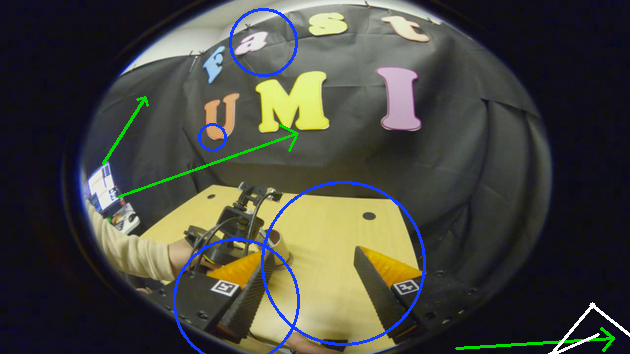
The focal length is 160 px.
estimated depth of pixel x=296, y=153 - 28 inches
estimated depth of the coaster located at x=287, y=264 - 15 inches
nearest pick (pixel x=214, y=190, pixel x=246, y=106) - Pixel x=246, y=106
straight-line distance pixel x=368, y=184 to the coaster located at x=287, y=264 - 19 inches
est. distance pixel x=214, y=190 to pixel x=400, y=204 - 43 inches
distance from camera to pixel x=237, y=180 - 34 inches
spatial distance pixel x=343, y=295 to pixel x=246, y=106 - 39 inches
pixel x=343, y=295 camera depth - 11 inches
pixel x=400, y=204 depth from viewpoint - 26 inches
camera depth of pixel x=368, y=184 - 26 inches
